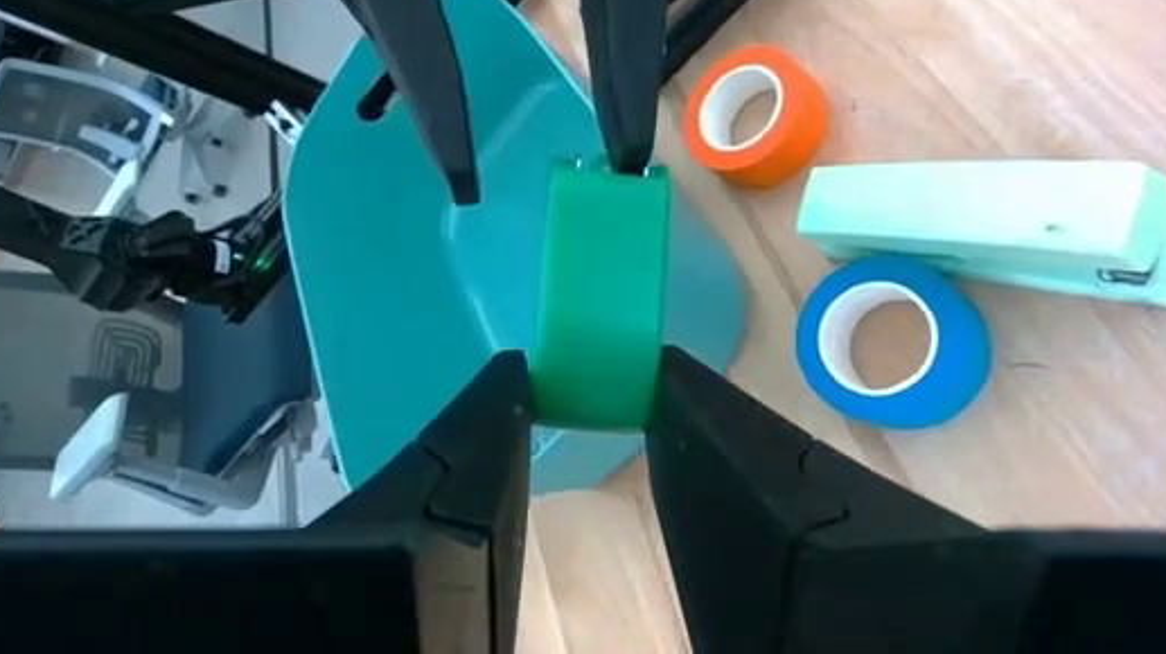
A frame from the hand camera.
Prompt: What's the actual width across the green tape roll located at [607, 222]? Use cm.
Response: 1.6 centimeters

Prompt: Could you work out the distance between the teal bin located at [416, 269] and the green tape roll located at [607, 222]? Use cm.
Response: 37.8 centimeters

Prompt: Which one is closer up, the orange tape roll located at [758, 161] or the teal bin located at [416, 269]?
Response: The orange tape roll

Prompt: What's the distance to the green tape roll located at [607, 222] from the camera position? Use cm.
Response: 10.0 centimeters

